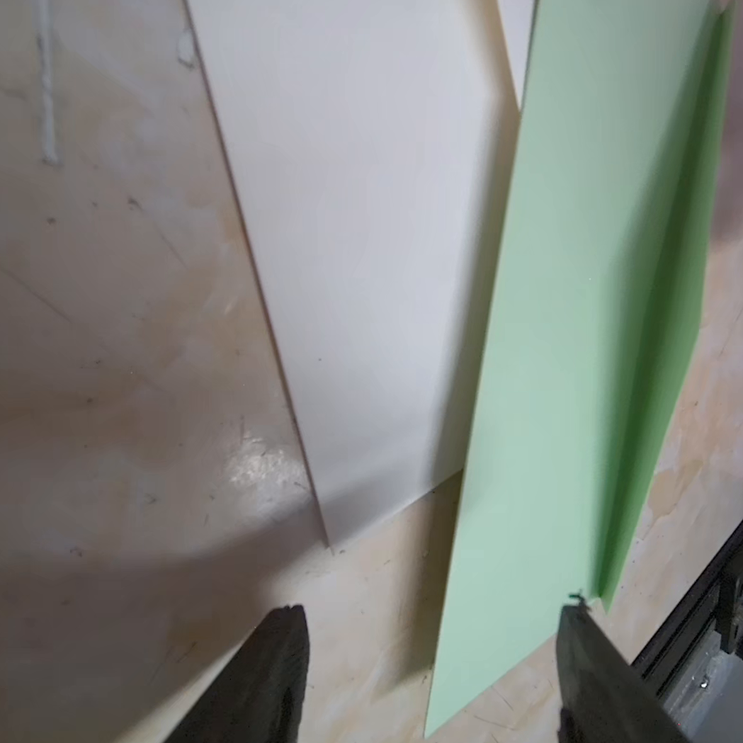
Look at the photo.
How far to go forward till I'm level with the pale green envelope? 2.8 inches
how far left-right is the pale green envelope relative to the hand 2.1 inches right
